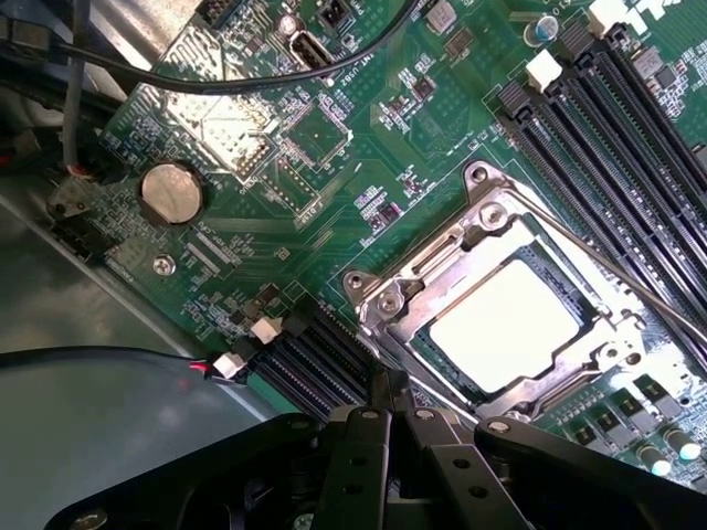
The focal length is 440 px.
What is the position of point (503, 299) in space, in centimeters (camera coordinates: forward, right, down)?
(15.0, 5.2, 1.0)

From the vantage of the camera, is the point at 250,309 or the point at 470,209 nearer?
the point at 470,209

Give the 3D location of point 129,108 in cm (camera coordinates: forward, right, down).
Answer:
(14.1, -7.3, -5.3)

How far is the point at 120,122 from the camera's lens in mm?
143

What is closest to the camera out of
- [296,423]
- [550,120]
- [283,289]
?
[296,423]

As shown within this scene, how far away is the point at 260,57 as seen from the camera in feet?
0.440

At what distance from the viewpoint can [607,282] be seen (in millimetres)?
152

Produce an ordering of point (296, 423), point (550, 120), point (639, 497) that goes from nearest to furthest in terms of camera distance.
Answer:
point (639, 497), point (296, 423), point (550, 120)

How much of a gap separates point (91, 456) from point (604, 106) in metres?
0.215

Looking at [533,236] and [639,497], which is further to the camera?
[533,236]

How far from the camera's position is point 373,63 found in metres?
0.133

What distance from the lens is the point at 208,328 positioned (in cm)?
16.7

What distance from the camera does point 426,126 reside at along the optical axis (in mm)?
139

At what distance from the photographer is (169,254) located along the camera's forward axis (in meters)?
0.158

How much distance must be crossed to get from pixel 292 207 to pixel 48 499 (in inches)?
5.90

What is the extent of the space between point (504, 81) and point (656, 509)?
0.381 feet

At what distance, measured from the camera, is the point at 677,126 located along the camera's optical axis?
136 millimetres

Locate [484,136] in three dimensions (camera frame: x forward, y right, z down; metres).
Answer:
(0.139, 0.042, -0.043)

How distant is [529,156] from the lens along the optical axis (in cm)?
14.0

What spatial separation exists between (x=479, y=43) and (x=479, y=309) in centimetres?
8.5

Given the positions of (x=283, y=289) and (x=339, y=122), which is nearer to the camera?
(x=339, y=122)

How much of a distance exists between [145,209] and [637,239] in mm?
168

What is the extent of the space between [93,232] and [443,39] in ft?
0.441
